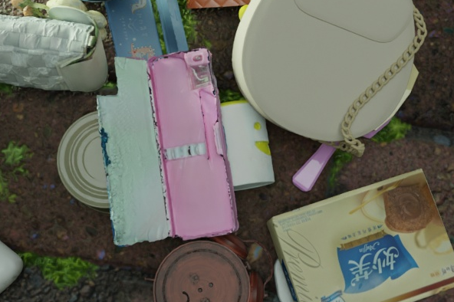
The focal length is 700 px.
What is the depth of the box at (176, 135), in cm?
85.0
